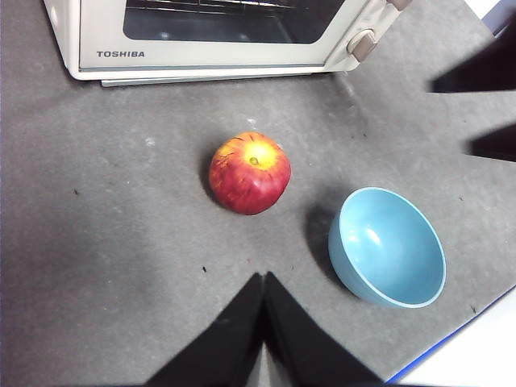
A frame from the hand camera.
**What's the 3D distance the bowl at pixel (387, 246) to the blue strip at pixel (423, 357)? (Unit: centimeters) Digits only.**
11.5

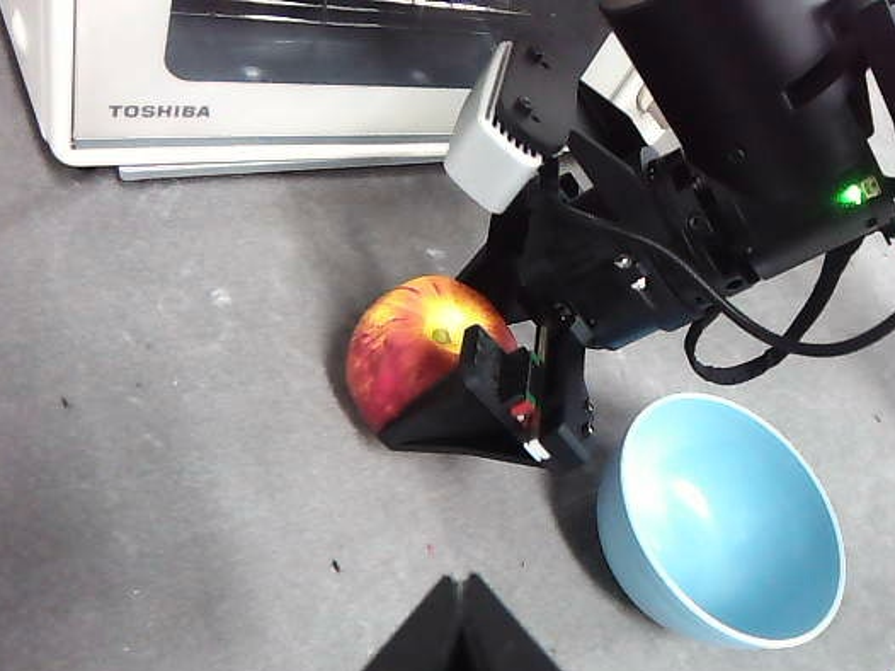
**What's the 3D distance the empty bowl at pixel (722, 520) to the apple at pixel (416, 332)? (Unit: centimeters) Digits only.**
19.9

